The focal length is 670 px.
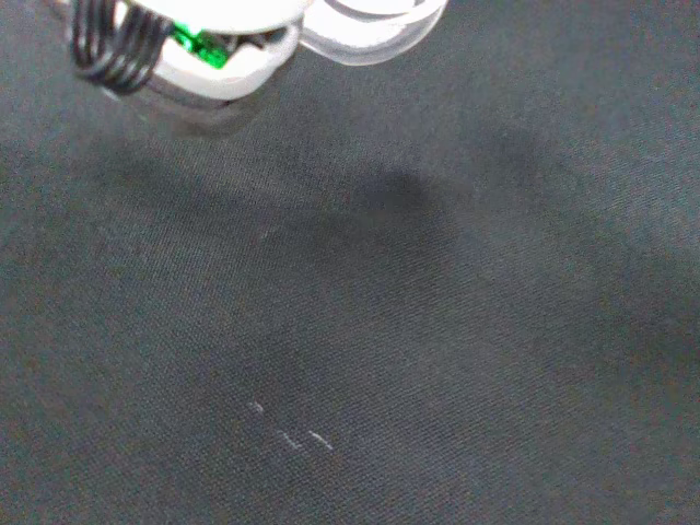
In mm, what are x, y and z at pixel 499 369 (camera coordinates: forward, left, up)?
(153, -33, -24)

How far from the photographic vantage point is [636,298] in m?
0.17

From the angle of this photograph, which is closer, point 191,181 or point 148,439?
point 148,439

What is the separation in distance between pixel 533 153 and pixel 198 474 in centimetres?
12.0

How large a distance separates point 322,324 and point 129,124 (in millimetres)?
71

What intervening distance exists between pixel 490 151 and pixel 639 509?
9.5 cm

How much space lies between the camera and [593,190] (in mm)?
182

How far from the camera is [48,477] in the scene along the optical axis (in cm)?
12.7

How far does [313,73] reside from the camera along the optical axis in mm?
186

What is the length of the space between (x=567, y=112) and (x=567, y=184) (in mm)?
26

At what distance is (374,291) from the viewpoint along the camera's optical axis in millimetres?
157

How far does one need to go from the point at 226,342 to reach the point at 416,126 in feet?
0.26

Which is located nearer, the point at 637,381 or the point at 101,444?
the point at 101,444

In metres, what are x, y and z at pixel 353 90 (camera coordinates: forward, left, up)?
(0.185, 0.000, 0.048)

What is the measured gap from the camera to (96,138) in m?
0.16

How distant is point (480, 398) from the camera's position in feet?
0.49

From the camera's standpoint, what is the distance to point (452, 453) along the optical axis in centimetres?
14.2

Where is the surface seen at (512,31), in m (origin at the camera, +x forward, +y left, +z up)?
(0.208, -0.049, 0.072)

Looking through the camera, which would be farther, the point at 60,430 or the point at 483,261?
the point at 483,261

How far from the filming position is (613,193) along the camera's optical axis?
18.2 centimetres

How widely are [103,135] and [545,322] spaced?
11.7 centimetres
